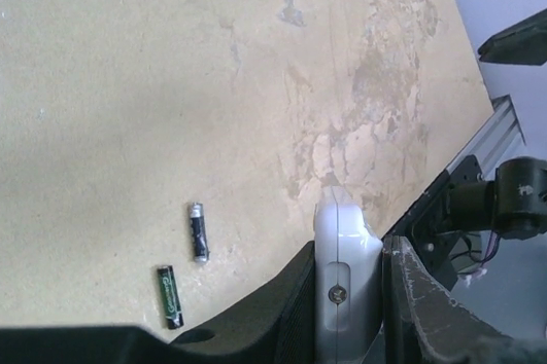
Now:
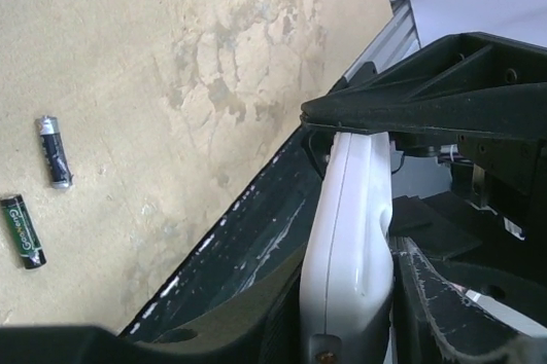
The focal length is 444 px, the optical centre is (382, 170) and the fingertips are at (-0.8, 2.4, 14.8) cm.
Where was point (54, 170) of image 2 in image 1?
[196, 246]
